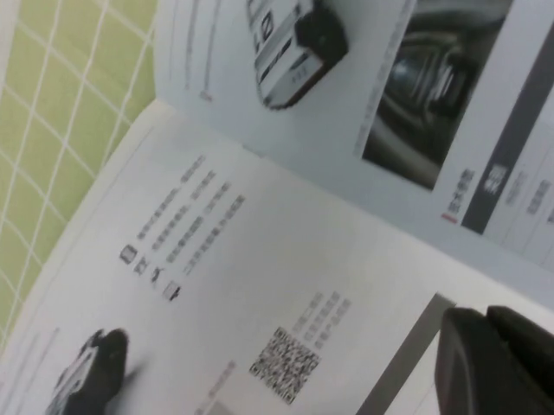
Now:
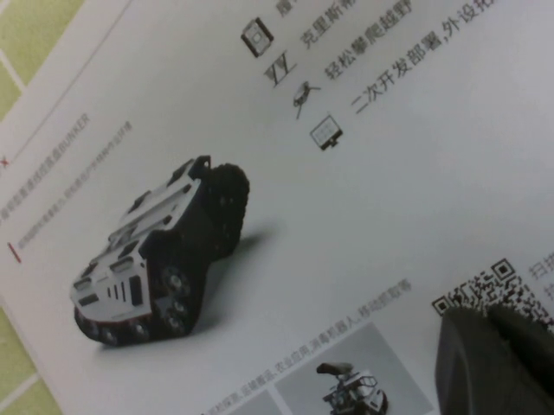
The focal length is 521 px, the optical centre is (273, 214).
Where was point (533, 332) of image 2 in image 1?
on the gripper
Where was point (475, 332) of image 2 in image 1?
on the gripper
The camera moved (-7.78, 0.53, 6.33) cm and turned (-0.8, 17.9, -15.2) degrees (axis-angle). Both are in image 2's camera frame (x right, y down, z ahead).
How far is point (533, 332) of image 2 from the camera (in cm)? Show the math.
In image 1: it moves with the camera, so can't triangulate
Depth by eye ≈ 9.6 cm
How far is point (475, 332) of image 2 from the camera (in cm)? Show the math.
In image 1: it moves with the camera, so can't triangulate
Depth by eye ≈ 9.6 cm
